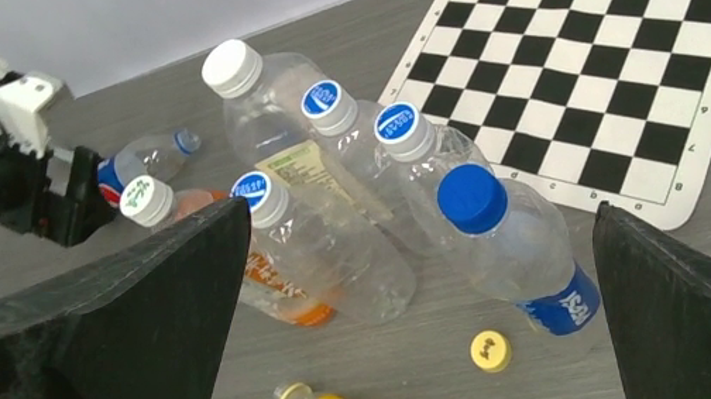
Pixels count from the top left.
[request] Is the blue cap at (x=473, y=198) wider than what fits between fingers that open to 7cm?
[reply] No
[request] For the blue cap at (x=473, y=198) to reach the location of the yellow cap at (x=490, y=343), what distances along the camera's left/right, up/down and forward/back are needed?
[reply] 2.7cm right, 12.9cm down and 19.1cm forward
